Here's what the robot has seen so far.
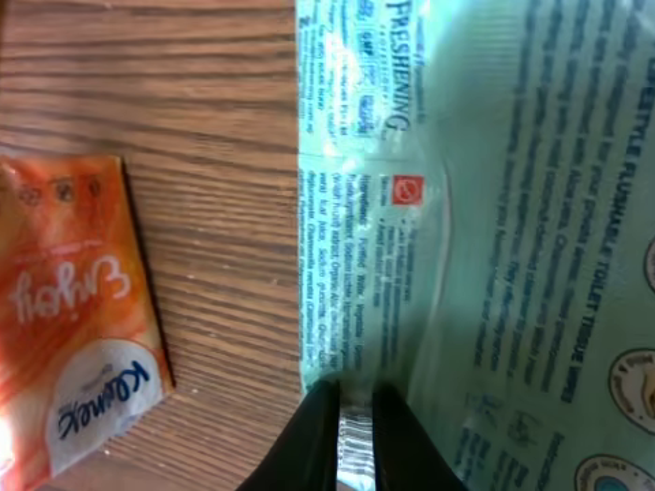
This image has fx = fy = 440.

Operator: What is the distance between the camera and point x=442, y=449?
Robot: ~8.5 cm.
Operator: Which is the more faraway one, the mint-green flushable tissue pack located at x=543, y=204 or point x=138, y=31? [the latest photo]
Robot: Point x=138, y=31.
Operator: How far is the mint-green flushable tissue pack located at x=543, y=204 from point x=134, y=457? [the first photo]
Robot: ~16.2 cm.
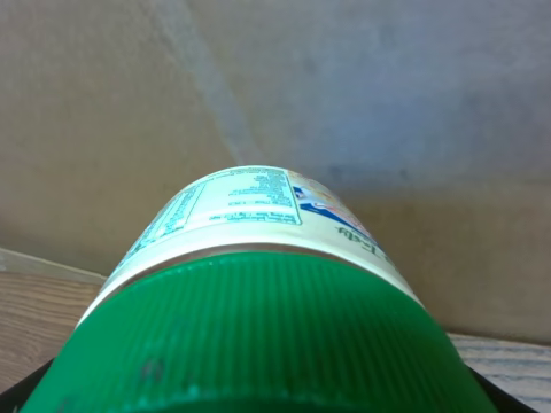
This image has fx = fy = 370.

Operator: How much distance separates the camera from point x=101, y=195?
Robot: ~25.9 cm.
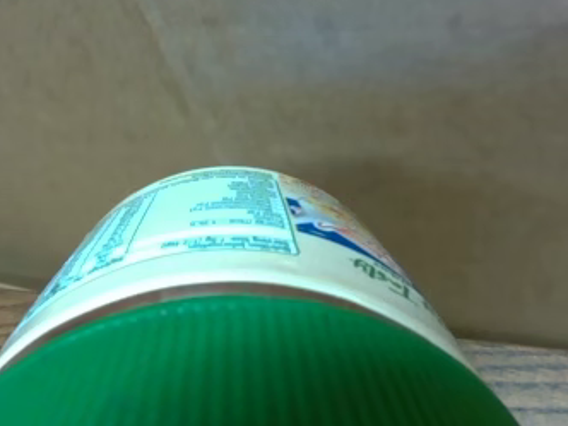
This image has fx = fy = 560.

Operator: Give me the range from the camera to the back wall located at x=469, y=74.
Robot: ~13.4 cm.
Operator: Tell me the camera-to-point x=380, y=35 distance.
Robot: ~13.2 cm.
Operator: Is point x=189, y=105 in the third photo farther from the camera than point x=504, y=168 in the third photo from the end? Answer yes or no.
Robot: Yes.
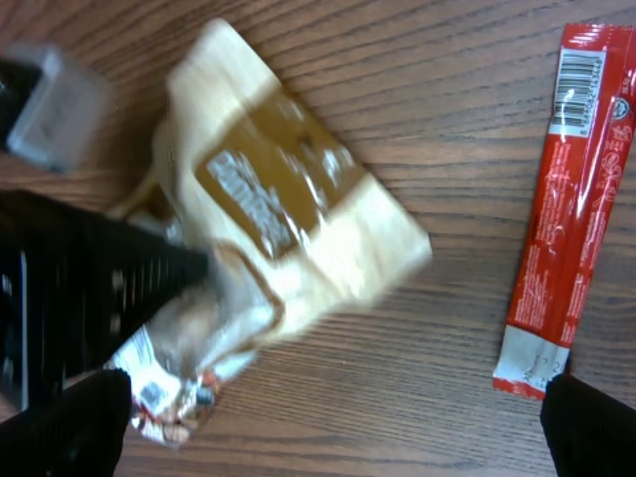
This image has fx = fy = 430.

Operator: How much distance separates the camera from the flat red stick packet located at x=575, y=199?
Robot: ~16.5 cm.
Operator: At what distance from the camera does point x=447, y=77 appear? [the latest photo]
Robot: ~18.8 cm.
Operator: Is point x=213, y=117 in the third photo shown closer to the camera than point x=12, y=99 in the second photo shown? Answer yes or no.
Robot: Yes.
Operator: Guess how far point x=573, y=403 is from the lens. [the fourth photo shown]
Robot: ~8.0 cm.
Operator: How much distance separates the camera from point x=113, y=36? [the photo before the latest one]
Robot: ~15.2 cm.
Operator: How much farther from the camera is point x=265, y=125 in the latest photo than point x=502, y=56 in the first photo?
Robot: 16.2 cm.
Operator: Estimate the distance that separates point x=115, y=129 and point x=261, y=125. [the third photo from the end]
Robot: ~8.5 cm.
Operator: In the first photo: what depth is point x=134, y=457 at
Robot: ~16.1 cm.
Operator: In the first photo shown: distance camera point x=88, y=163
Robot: ~12.2 cm.
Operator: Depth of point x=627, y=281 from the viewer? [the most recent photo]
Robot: ~17.0 cm.
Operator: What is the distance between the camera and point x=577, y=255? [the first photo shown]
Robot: ~6.3 cm.
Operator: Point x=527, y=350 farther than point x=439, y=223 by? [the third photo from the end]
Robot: ~4.3 cm.
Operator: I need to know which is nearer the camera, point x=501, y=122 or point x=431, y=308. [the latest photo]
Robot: Point x=501, y=122.
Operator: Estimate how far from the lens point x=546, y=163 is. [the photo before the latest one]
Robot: ~14.8 cm.
